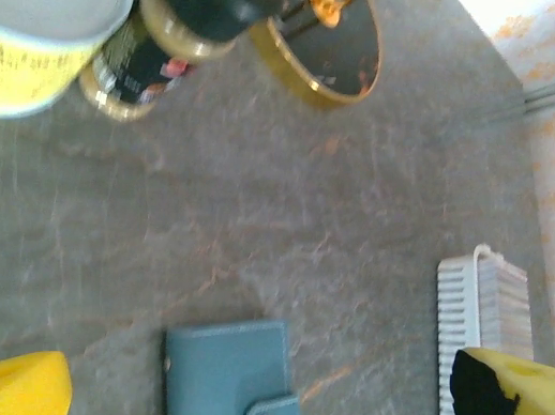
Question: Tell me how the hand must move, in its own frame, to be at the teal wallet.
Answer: left 0.5 inches, then down 4.1 inches, then forward 3.1 inches

